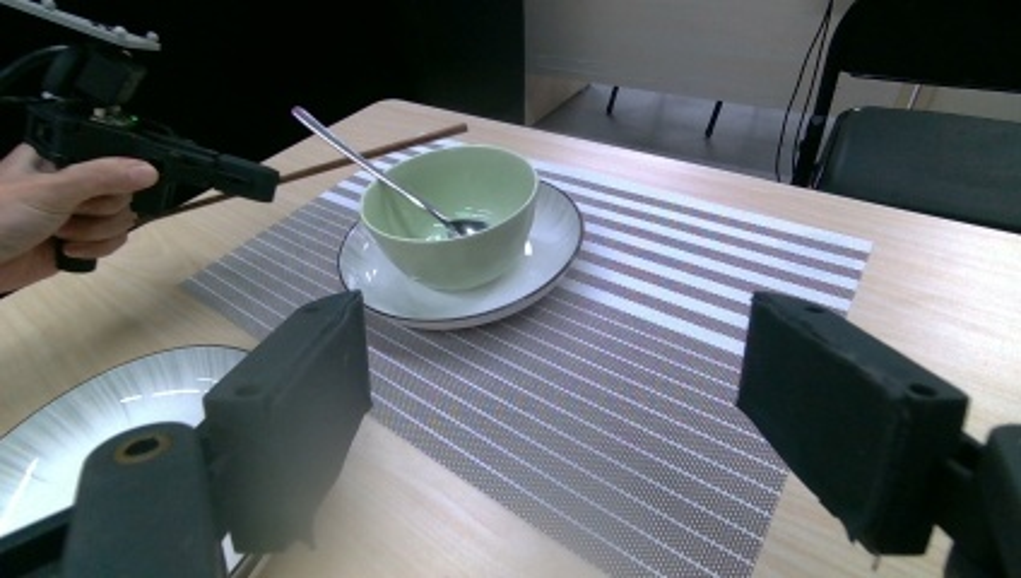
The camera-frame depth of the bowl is 40.2 cm.
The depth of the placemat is 30.2 cm.
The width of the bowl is 11.6 cm.
